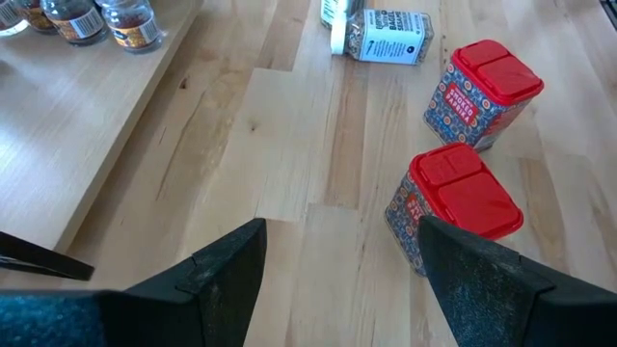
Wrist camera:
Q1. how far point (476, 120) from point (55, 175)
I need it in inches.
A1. About 13.3 in

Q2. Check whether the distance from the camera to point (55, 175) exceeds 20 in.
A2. Nope

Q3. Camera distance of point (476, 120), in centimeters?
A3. About 26.3 cm

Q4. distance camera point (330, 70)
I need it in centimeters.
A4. About 36.0 cm

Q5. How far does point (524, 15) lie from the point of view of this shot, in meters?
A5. About 0.424 m

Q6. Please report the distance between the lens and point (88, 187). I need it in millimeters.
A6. About 228 mm

